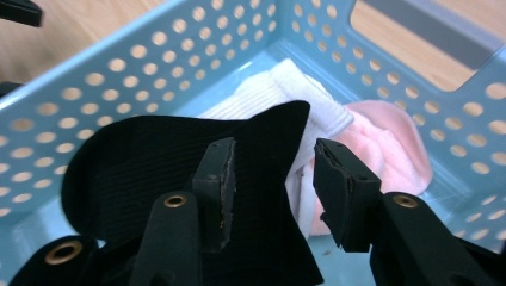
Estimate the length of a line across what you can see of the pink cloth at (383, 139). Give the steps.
True size ~ 7.6 cm
Edge pixels: (350, 103), (426, 187)
Size in pixels = sqrt((426 - 350)**2 + (187 - 103)**2) = 113 px
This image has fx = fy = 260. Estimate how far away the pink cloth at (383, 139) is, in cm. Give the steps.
Depth = focal length * true size / size in pixels = 260 * 7.6 / 113 = 17.5 cm
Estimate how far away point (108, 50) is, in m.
0.143
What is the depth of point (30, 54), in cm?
26.2
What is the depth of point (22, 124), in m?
0.140
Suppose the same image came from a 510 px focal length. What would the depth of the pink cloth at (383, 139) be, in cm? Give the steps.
Depth = focal length * true size / size in pixels = 510 * 7.6 / 113 = 34.3 cm
